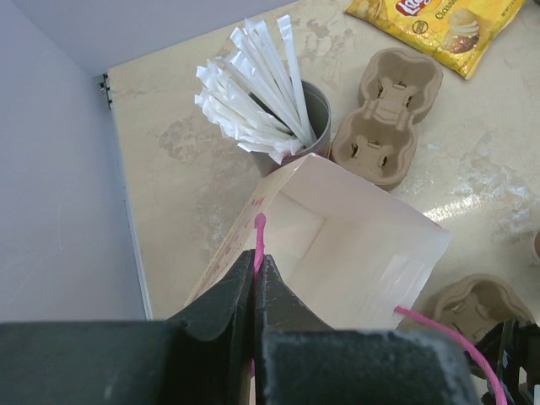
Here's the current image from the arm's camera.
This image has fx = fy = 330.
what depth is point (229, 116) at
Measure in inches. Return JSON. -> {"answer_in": 12.2}
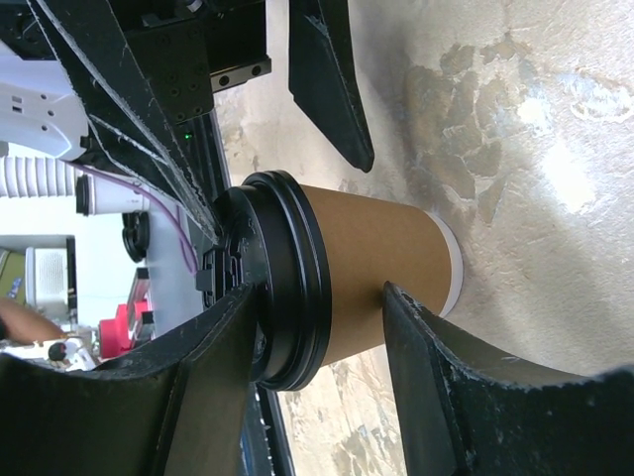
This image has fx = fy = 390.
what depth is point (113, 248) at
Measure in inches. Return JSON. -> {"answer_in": 97.9}
